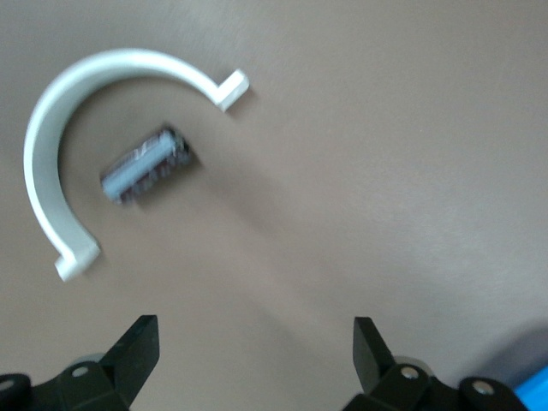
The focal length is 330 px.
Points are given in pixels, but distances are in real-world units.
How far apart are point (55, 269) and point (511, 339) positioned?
377mm

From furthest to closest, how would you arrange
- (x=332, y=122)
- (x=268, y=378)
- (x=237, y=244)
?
(x=268, y=378), (x=237, y=244), (x=332, y=122)

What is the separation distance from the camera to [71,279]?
0.27 meters

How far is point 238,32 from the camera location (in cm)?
23.2

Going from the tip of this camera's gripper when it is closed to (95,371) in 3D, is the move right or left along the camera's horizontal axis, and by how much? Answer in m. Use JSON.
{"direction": "left", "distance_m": 0.048}

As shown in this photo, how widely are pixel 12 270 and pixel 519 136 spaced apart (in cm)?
40.9

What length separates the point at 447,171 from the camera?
243 mm

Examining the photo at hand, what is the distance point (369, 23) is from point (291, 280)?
0.641 feet

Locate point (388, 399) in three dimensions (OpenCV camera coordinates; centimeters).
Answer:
(3.0, 5.1, 8.8)

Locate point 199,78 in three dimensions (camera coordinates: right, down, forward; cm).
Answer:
(-5.0, -8.5, 21.4)

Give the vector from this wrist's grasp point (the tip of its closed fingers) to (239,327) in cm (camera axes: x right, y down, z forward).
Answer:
(-2.1, 3.6, 10.9)

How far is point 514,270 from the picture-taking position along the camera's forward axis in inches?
10.03

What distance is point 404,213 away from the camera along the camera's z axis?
0.25m

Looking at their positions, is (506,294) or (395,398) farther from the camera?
(506,294)

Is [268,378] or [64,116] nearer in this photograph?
[64,116]

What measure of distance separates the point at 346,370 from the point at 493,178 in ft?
0.63

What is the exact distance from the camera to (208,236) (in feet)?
0.85

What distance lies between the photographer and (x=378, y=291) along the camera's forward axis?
0.26m

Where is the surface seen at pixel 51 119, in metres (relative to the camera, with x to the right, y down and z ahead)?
(-0.159, -0.063, 0.232)

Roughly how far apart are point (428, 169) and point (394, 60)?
0.08 metres

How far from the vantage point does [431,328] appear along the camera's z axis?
0.875ft

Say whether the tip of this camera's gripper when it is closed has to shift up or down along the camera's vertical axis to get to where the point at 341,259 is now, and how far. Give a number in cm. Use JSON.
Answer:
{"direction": "up", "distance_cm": 2.3}

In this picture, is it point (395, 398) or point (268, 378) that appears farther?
point (268, 378)

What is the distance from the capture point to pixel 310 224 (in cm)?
25.5

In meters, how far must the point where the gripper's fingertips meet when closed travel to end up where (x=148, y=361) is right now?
0.05

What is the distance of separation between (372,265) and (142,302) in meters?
0.19

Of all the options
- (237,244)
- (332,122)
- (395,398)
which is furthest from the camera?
(237,244)
